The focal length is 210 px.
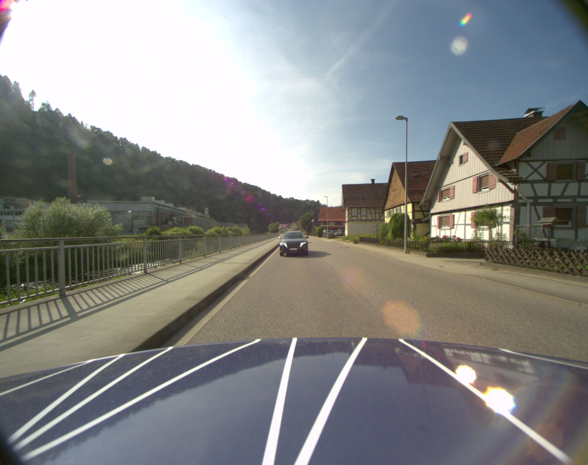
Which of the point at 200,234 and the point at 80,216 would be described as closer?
the point at 80,216

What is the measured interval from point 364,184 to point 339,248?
25279 mm

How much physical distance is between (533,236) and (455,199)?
22.4 feet

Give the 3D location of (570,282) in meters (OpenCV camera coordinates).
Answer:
(6.70, 1.16, 5.02)

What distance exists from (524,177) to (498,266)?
8794 millimetres

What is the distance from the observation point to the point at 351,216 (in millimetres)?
37340

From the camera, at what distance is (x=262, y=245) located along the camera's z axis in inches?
917

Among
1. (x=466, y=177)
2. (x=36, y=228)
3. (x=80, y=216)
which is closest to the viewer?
(x=466, y=177)

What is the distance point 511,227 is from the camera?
1186 cm

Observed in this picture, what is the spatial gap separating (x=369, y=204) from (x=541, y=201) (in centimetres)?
2520

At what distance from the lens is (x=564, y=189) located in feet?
37.4

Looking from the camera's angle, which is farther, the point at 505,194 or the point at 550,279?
the point at 505,194

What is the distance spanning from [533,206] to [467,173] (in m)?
4.80

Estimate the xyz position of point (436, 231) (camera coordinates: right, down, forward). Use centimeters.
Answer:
(1336, -34, 1950)

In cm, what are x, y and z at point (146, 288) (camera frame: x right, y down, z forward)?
(-400, 144, 555)

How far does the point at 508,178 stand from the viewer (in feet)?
37.7

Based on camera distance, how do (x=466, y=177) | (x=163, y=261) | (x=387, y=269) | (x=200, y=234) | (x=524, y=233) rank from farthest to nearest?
(x=200, y=234) > (x=466, y=177) > (x=524, y=233) > (x=387, y=269) > (x=163, y=261)

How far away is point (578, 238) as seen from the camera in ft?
37.4

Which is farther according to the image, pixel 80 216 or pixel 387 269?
pixel 80 216

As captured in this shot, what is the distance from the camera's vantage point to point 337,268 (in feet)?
29.7

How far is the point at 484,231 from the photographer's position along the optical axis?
13.8 m

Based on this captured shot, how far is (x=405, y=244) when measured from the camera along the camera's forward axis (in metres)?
12.1

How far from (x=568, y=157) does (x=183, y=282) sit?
19848 millimetres
